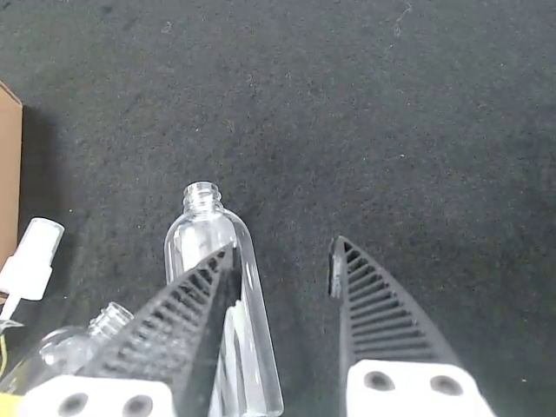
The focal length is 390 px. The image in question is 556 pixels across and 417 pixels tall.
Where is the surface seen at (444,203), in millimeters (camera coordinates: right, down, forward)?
(88, 0, 203)

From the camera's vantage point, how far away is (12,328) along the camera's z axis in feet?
0.696

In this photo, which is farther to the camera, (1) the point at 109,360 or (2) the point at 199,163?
(2) the point at 199,163

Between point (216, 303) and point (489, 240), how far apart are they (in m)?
0.144

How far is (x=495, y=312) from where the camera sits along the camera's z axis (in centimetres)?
17.6

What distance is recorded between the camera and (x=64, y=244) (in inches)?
9.07

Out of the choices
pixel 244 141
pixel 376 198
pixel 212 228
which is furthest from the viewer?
pixel 244 141

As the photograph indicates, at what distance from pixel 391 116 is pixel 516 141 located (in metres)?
0.066

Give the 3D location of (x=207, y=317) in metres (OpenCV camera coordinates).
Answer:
(-0.017, 0.029, 0.102)

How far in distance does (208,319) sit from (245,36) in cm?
23.6

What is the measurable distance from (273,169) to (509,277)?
0.130m

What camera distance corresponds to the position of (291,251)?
20.4 centimetres

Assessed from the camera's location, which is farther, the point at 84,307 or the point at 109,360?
the point at 84,307

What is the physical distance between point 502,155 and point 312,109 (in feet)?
0.355

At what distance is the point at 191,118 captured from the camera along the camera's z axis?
25.7 cm

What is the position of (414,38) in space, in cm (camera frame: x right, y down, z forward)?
(9.2, -10.7, 25.6)

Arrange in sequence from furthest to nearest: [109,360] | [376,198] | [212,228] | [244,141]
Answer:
[244,141] > [376,198] > [212,228] > [109,360]

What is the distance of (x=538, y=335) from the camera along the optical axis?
16.9 cm

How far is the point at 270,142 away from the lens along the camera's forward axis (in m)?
0.238

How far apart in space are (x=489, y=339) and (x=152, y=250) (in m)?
0.171

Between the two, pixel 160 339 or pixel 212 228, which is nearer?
pixel 160 339

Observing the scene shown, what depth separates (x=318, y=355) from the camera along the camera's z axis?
0.180 meters

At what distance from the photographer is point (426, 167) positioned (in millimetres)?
214
